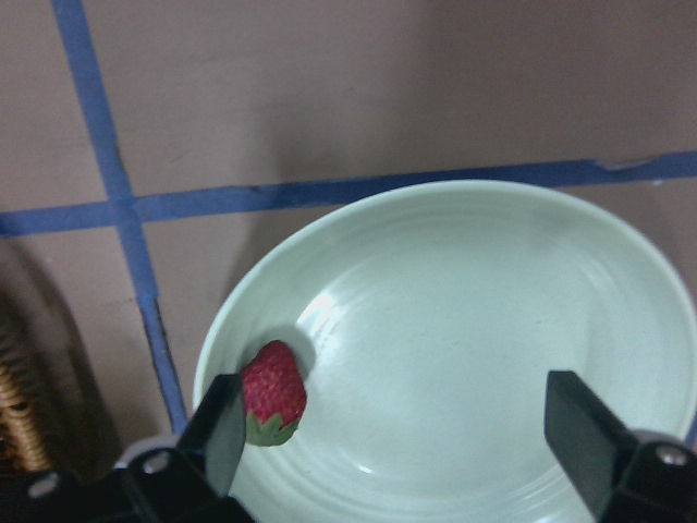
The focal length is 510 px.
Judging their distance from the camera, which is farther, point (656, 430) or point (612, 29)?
point (656, 430)

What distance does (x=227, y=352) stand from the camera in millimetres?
192

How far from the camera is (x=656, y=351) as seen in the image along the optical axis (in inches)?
7.79

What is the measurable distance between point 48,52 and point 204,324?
0.111 m

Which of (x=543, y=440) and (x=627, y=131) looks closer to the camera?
(x=627, y=131)

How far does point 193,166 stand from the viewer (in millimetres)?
183

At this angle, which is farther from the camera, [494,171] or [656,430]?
[656,430]

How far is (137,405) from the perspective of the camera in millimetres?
231

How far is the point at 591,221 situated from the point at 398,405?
112 millimetres

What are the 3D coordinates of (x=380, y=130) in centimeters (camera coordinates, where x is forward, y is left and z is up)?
(17.6, -0.8, 4.5)

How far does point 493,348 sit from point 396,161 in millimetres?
88

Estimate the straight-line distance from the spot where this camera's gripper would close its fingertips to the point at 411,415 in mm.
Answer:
74

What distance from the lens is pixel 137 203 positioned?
18.9 cm

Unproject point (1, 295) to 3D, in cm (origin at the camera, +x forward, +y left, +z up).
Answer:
(20.6, 14.5, -1.5)

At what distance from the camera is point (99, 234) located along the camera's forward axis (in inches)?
7.66

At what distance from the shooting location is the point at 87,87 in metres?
0.172

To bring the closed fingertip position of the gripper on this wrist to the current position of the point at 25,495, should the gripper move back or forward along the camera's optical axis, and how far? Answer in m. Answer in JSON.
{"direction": "back", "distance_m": 0.070}

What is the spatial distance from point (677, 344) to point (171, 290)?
0.197 metres

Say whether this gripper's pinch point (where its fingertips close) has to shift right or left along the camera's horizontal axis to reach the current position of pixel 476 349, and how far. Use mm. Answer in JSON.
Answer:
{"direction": "right", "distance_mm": 38}

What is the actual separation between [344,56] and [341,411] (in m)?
0.145

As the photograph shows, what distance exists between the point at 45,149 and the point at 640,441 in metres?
0.202

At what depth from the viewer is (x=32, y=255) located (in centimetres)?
19.9

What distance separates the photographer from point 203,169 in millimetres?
183

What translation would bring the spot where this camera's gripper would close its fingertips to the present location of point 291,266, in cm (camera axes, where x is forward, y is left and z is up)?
(1.9, 3.4, 3.6)

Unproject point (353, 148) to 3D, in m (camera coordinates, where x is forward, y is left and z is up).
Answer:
(0.179, 0.001, 0.039)
